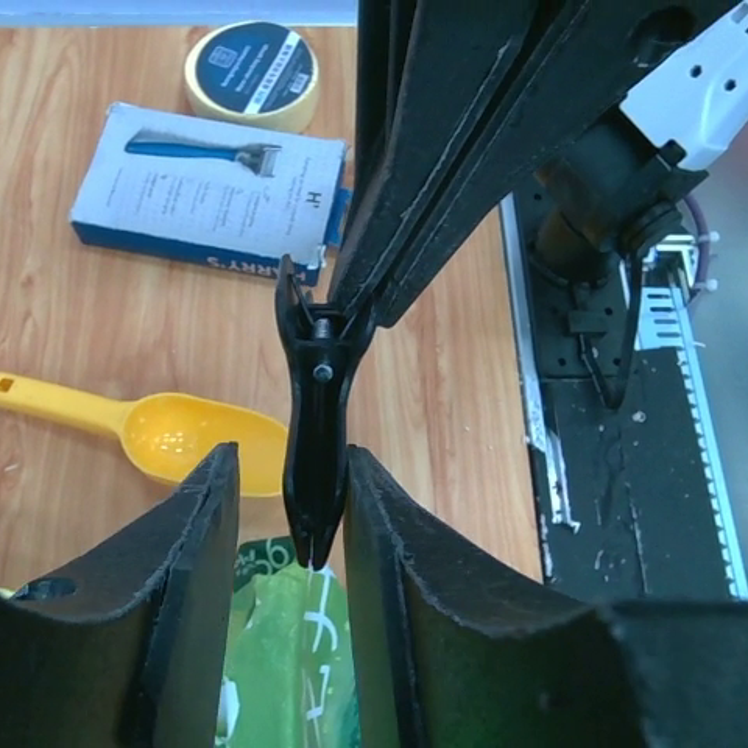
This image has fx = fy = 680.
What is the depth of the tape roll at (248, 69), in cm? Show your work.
True size ≈ 10.9 cm
Edge pixels: (185, 60), (317, 84)
Size in the image = √((317 − 185)² + (84 − 60)²) = 134 px
Distance from the camera = focal length × true size ÷ size in the image = 680 × 10.9 ÷ 134 = 55.3 cm
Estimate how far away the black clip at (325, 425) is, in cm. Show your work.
True size ≈ 5.4 cm
Edge pixels: (325, 304), (325, 563)
Size in the image = 563 − 304 = 259 px
Distance from the camera = focal length × true size ÷ size in the image = 680 × 5.4 ÷ 259 = 14.2 cm
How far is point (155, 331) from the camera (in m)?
0.503
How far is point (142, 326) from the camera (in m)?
0.504
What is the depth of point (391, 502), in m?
0.109
